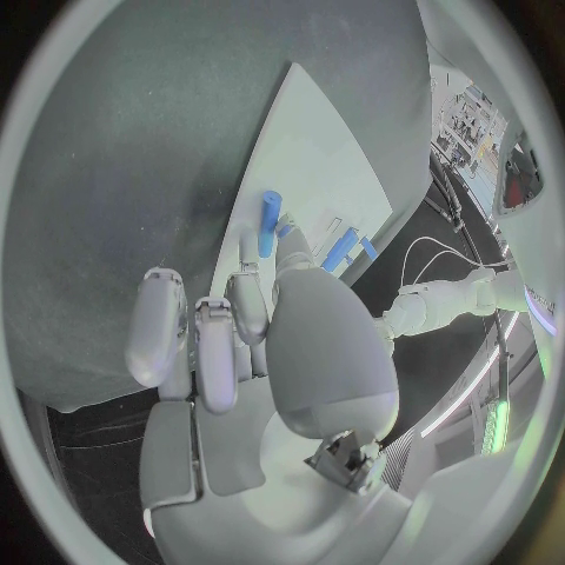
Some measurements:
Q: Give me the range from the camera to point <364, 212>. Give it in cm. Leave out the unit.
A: 23.5
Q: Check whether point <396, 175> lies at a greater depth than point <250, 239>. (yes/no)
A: yes
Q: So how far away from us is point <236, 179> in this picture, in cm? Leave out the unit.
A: 9.8
